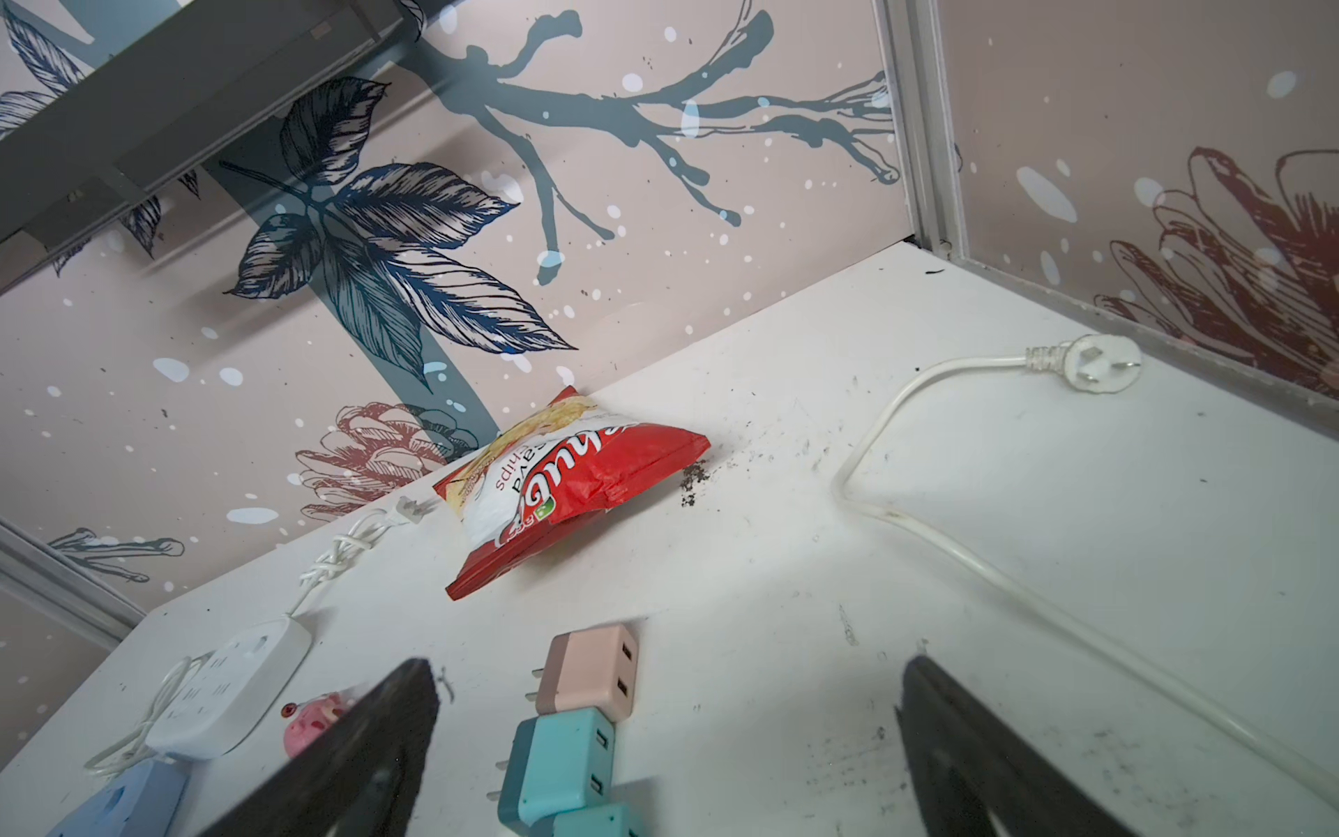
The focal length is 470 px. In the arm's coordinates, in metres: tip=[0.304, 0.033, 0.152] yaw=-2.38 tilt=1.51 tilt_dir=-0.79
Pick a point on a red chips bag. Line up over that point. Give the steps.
Red chips bag: at (572, 485)
Spot straight below the gripper: below the picture
Error right in the picture ≈ -0.097 m
Error up in the picture ≈ 0.189 m
Picture right, in the arm's axes = (cos(yaw), sin(yaw)) = (cos(-2.38), sin(-2.38)) = (-0.724, -0.690)
Picture up, in the arm's axes = (-sin(yaw), cos(yaw)) = (0.690, -0.724)
Move = error right * picture right + error up * picture up = -0.097 * (-0.724, -0.690) + 0.189 * (0.690, -0.724) = (0.201, -0.070) m
Goal = tip + move = (0.304, 0.033) + (0.201, -0.070) = (0.505, -0.037) m
Distance to move = sqrt(0.201^2 + (-0.070)^2) = 0.213 m
Lined up to begin with (within 0.02 m)? 0.213 >= 0.02, so no
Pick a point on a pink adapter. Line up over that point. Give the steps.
Pink adapter: at (590, 677)
Spot straight below the gripper: below the picture
Error right in the picture ≈ -0.093 m
Error up in the picture ≈ 0.089 m
Picture right, in the arm's axes = (cos(yaw), sin(yaw)) = (cos(-2.38), sin(-2.38)) = (-0.724, -0.690)
Picture up, in the arm's axes = (-sin(yaw), cos(yaw)) = (0.690, -0.724)
Move = error right * picture right + error up * picture up = -0.093 * (-0.724, -0.690) + 0.089 * (0.690, -0.724) = (0.129, 0.000) m
Goal = tip + move = (0.304, 0.033) + (0.129, 0.000) = (0.433, 0.033) m
Distance to move = sqrt(0.129^2 + 0.000^2) = 0.129 m
Lined up to begin with (within 0.02 m)? 0.129 >= 0.02, so no
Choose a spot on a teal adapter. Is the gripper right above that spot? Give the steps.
Teal adapter: at (558, 764)
Spot straight below the gripper: below the picture
Error right in the picture ≈ -0.105 m
Error up in the picture ≈ 0.053 m
Picture right, in the arm's axes = (cos(yaw), sin(yaw)) = (cos(-2.38), sin(-2.38)) = (-0.724, -0.690)
Picture up, in the arm's axes = (-sin(yaw), cos(yaw)) = (0.690, -0.724)
Move = error right * picture right + error up * picture up = -0.105 * (-0.724, -0.690) + 0.053 * (0.690, -0.724) = (0.113, 0.034) m
Goal = tip + move = (0.304, 0.033) + (0.113, 0.034) = (0.417, 0.067) m
Distance to move = sqrt(0.113^2 + 0.034^2) = 0.118 m
Lined up (within 0.02 m)? 0.118 >= 0.02, so no
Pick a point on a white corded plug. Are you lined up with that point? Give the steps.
White corded plug: at (1086, 360)
Spot straight below the gripper: below the picture
Error right in the picture ≈ 0.211 m
Error up in the picture ≈ 0.182 m
Picture right, in the arm's axes = (cos(yaw), sin(yaw)) = (cos(-2.38), sin(-2.38)) = (-0.724, -0.690)
Picture up, in the arm's axes = (-sin(yaw), cos(yaw)) = (0.690, -0.724)
Move = error right * picture right + error up * picture up = 0.211 * (-0.724, -0.690) + 0.182 * (0.690, -0.724) = (-0.027, -0.277) m
Goal = tip + move = (0.304, 0.033) + (-0.027, -0.277) = (0.277, -0.244) m
Distance to move = sqrt((-0.027)^2 + (-0.277)^2) = 0.278 m
Lined up (within 0.02 m)? 0.278 >= 0.02, so no
